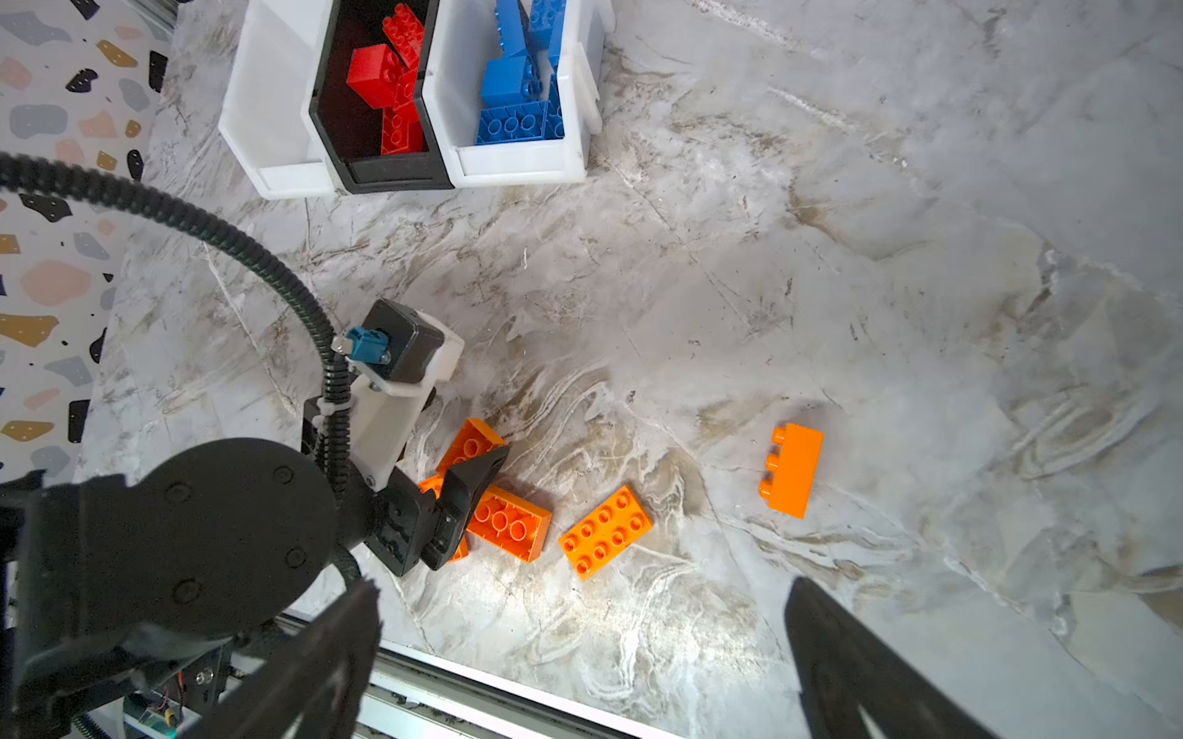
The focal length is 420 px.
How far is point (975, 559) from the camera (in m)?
0.23
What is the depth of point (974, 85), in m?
0.27
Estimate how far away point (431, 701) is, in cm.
32.2
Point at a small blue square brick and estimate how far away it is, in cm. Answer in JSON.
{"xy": [511, 85], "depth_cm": 34.2}
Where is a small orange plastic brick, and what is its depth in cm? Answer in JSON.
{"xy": [618, 524], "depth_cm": 28.6}
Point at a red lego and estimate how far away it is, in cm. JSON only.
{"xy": [376, 68], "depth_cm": 36.4}
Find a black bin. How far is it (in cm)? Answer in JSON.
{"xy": [347, 121], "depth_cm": 37.9}
